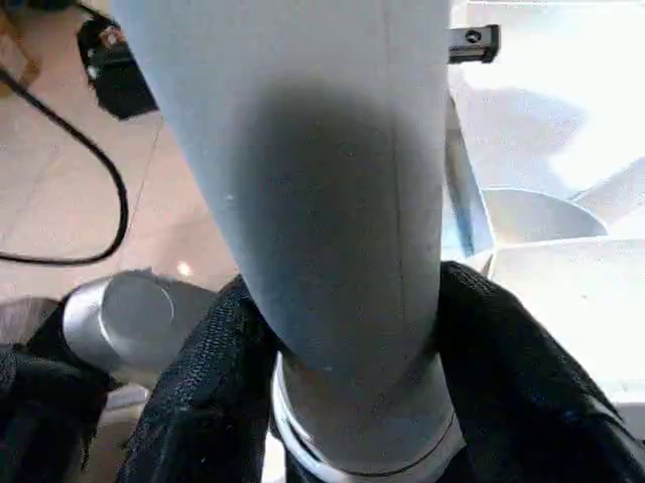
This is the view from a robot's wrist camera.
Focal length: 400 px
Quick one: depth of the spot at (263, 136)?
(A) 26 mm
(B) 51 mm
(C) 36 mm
B
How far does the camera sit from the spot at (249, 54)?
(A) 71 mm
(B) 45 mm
B
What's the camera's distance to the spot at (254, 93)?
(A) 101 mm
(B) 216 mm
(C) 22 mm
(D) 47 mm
D
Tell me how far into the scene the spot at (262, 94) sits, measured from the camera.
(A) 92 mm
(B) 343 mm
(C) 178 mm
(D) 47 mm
D
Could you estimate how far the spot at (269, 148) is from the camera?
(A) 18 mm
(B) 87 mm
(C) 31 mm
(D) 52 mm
D
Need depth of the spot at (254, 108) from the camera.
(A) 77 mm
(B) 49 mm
B
